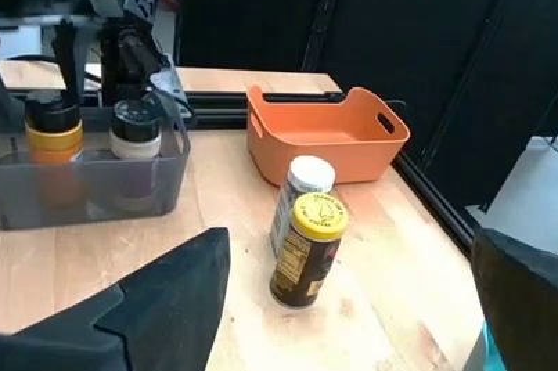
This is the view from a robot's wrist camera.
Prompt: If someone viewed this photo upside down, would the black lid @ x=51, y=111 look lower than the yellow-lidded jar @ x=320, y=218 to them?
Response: yes

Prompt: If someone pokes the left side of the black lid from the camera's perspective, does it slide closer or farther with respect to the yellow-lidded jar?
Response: closer

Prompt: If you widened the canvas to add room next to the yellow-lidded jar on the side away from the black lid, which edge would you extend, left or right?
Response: right

